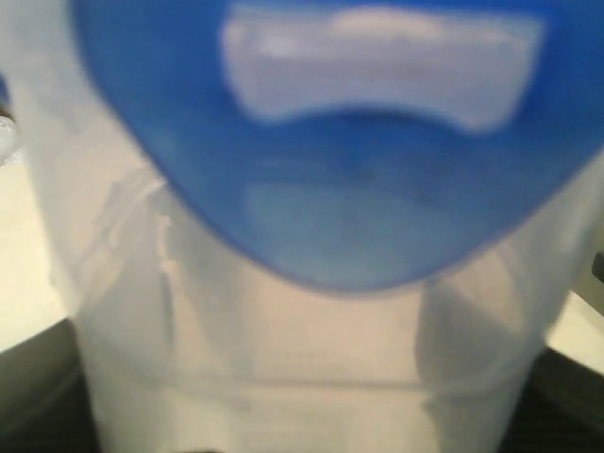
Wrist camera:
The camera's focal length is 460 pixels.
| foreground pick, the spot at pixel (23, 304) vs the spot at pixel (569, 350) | spot at pixel (569, 350) |
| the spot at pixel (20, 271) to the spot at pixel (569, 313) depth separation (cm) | 7.4 |
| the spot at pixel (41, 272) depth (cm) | 45.9 |
